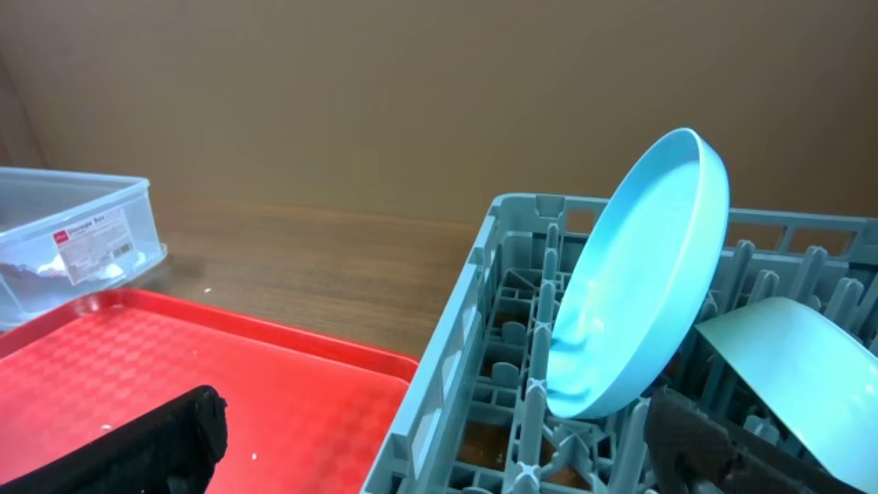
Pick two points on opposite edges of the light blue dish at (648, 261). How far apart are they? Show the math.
Actual size ≈ 15.1 cm
Opposite edges: (572, 417), (708, 145)
Size in the image = √((708 − 572)² + (417 − 145)²) = 304 px
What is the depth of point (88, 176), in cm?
57.7
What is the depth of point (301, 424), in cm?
32.7
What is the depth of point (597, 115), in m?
0.542
